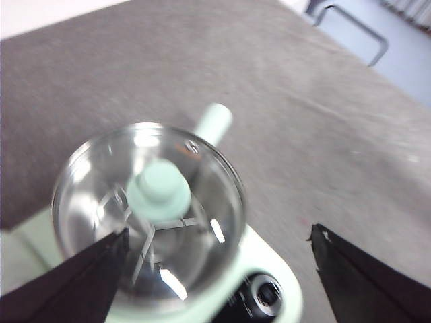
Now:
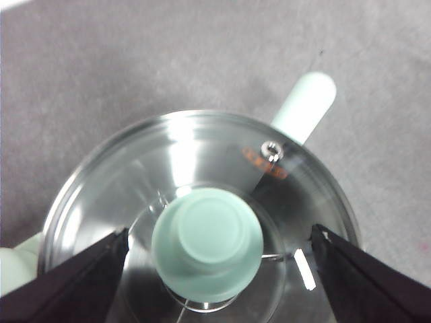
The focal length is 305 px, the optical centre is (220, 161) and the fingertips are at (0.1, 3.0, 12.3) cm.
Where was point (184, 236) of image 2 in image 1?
[149, 182]
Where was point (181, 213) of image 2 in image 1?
[146, 172]
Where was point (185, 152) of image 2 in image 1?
[140, 148]
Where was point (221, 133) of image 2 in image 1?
[163, 136]
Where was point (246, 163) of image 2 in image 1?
[179, 155]
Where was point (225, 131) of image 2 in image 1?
[165, 137]
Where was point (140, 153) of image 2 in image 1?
[111, 150]
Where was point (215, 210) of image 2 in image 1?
[165, 168]
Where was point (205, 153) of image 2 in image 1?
[153, 149]
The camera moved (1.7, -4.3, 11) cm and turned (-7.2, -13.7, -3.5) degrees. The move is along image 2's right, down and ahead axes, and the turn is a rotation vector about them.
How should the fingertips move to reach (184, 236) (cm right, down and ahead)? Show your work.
Same point in image 1: (149, 182)
Lens distortion: small
Corrected for the turn = (149, 182) rotated by (7.2, 13.7, 3.5) degrees = (223, 141)
Shift in y = 141 − 236 = -95 px
Pixels from centre = 141 − 161 = -20 px
Depth = (focal length × move down − pixels from centre × move ahead) ÷ shift = (305 × (-4.3) − (-20) × 11) ÷ (-95) = (-1311.5 − (-220)) ÷ (-95) = -1091.5 ÷ (-95) = 11.5 cm
Right of the camera = (x − centre x) × depth ÷ focal length = (184 − 220) × 11.5 ÷ 305 = -1.4 cm
Down from the camera = (y − centre y) × depth ÷ focal length = (236 − 161) × 11.5 ÷ 305 = 2.8 cm
Offset = (right, down, depth) − fingertips = (-1.4, 2.8, 11.5) − (0.1, 3.0, 12.3) = (-1.5, -0.2, -0.8) cm
Between the fingers? yes
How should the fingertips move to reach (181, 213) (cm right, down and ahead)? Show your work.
Same point in image 1: (146, 172)
Lens distortion: small
Corrected for the turn = (146, 172) rotated by (7.2, 13.7, 3.5) degrees = (221, 131)
Shift in y = 131 − 213 = -82 px
Pixels from centre = 131 − 161 = -30 px
Depth = (focal length × move down − pixels from centre × move ahead) ÷ shift = (305 × (-4.3) − (-30) × 11) ÷ (-82) = (-1311.5 − (-330)) ÷ (-82) = -981.5 ÷ (-82) = 12.0 cm
Right of the camera = (x − centre x) × depth ÷ focal length = (181 − 220) × 12.0 ÷ 305 = -1.5 cm
Down from the camera = (y − centre y) × depth ÷ focal length = (213 − 161) × 12.0 ÷ 305 = 2.0 cm
Offset = (right, down, depth) − fingertips = (-1.5, 2.0, 12.0) − (0.1, 3.0, 12.3) = (-1.6, -1.0, -0.3) cm
Between the fingers? yes
